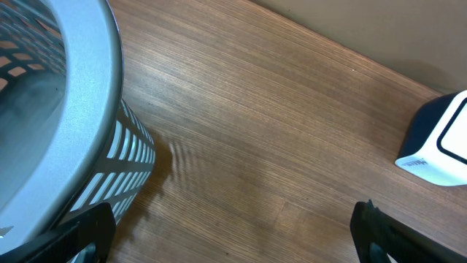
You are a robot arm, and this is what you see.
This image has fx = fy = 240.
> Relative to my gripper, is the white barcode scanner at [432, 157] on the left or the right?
right
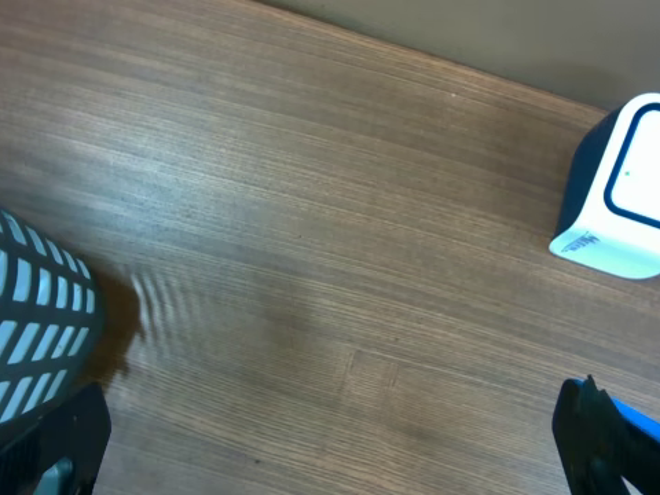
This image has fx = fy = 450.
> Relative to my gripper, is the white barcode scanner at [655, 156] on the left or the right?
right
